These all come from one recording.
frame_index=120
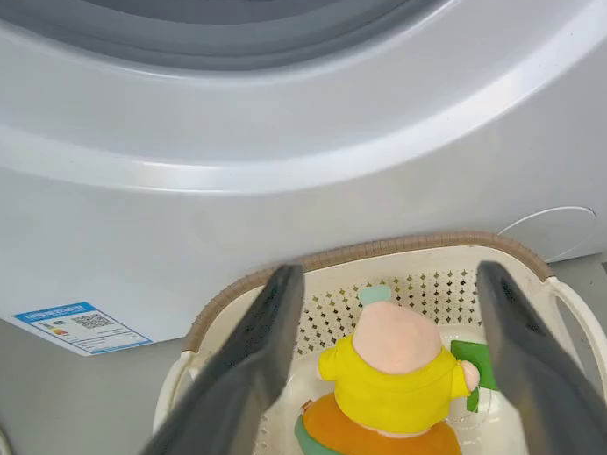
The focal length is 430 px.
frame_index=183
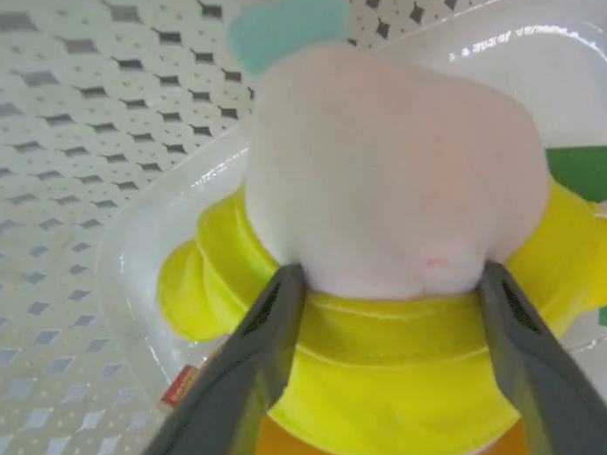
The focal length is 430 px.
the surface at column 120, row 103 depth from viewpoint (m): 0.14
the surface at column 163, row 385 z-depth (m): 0.21
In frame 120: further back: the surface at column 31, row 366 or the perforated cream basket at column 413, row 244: surface at column 31, row 366
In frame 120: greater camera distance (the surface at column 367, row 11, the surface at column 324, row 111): surface at column 324, row 111
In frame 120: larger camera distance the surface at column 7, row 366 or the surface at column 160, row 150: surface at column 7, row 366
